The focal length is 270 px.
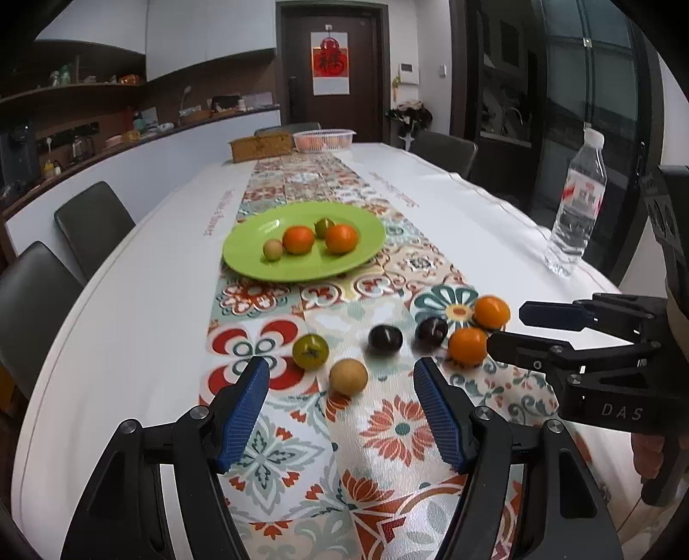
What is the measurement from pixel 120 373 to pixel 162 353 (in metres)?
0.058

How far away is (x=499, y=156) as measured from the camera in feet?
5.865

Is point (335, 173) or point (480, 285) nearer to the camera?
point (480, 285)

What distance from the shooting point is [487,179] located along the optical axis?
1.913 metres

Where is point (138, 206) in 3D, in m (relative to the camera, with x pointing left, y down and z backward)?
(1.124, -0.473, -1.088)

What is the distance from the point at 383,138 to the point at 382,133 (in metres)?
0.048

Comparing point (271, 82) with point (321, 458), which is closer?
point (321, 458)

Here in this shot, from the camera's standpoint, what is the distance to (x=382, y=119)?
203.8 centimetres

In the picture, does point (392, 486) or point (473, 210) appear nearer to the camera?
point (392, 486)

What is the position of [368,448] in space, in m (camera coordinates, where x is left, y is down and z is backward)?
(-0.018, 0.103, -0.152)

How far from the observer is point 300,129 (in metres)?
1.163

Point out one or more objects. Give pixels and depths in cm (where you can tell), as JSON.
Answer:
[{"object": "clear water bottle", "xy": [577, 216]}, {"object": "green fruit", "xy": [310, 351], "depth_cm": 19.1}, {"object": "wicker box", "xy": [261, 149], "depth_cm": 91.7}, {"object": "green plate", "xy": [302, 269], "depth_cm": 29.4}, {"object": "white basket", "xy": [324, 140], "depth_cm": 93.5}, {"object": "tan fruit", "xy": [349, 377], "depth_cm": 17.3}]

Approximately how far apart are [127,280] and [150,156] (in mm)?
1499

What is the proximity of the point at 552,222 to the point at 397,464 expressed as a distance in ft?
5.160

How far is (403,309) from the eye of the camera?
0.254 m

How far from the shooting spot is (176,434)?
0.201 ft

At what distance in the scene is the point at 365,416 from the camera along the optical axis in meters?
0.172

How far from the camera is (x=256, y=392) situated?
0.098 metres
